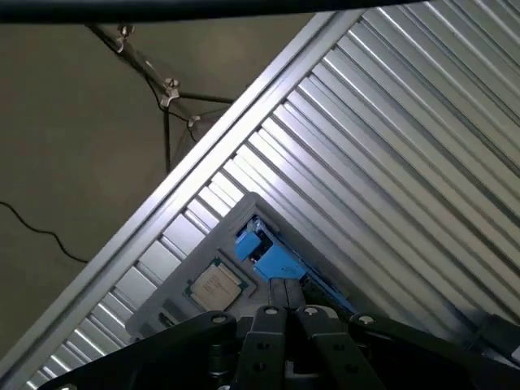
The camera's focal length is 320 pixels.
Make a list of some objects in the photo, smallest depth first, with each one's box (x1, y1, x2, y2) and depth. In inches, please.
1. blue plastic part: [235, 231, 261, 262]; 7.3 in
2. blue plastic part: [254, 245, 306, 280]; 7.4 in
3. gray plastic tray: [126, 193, 374, 338]; 13.2 in

